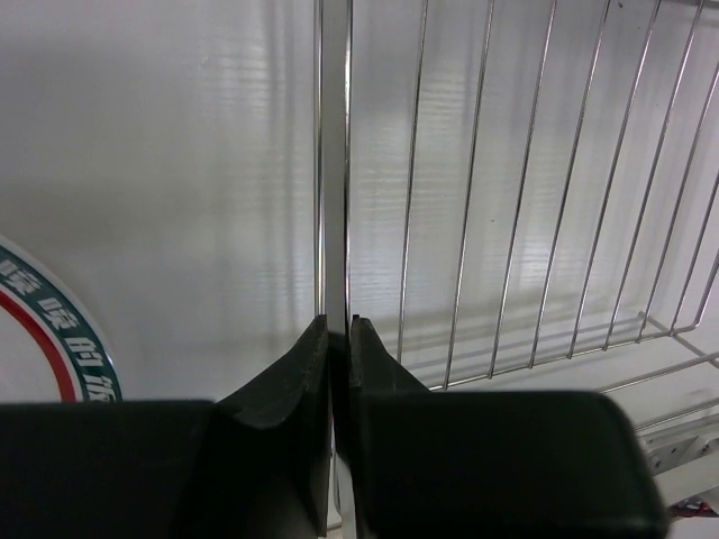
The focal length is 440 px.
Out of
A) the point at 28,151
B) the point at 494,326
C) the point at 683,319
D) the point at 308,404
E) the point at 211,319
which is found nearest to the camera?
the point at 308,404

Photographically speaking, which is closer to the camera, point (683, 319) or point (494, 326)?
point (494, 326)

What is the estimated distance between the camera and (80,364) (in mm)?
172

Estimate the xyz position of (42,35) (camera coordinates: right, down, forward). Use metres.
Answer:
(-0.107, -0.078, 0.145)

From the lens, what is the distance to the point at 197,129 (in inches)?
6.79

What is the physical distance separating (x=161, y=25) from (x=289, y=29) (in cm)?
4.7

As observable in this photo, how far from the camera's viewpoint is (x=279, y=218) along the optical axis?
19.7cm

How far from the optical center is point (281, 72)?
0.177m

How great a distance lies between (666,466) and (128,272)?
45.5 centimetres

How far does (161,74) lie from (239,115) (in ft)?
0.101

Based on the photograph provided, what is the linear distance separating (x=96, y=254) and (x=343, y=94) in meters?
0.119

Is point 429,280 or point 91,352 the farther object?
point 429,280

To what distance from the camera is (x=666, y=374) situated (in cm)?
37.1

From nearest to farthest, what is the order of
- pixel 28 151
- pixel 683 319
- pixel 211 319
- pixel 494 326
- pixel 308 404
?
pixel 308 404 → pixel 28 151 → pixel 211 319 → pixel 494 326 → pixel 683 319

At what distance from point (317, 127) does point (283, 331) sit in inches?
3.87

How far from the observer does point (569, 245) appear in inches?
10.74

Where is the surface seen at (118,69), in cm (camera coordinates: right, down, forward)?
(-8.8, -7.2, 15.6)

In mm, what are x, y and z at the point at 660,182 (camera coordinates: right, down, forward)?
(194, -57, 285)

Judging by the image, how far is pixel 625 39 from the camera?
236mm

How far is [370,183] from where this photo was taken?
0.683 feet

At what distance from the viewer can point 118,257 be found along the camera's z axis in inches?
6.96

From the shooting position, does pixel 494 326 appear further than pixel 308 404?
Yes

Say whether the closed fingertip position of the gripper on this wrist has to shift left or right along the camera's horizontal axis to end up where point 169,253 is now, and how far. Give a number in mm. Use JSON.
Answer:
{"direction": "left", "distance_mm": 75}

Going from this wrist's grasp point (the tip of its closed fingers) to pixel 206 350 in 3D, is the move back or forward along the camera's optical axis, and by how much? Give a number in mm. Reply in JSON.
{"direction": "forward", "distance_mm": 56}

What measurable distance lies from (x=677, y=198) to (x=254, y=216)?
0.281m

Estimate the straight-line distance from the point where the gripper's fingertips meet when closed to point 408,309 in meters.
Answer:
0.098

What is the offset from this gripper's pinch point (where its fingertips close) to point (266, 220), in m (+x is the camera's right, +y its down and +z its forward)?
(-0.036, -0.040, 0.046)
